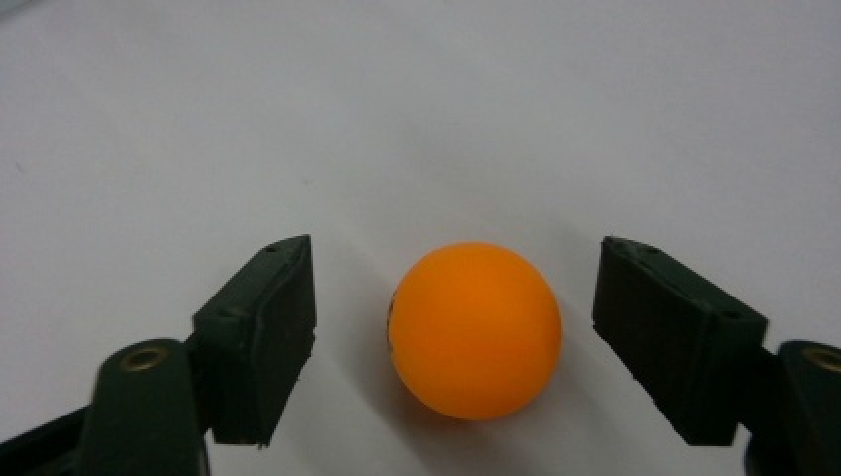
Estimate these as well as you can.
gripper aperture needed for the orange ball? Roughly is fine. 4 centimetres
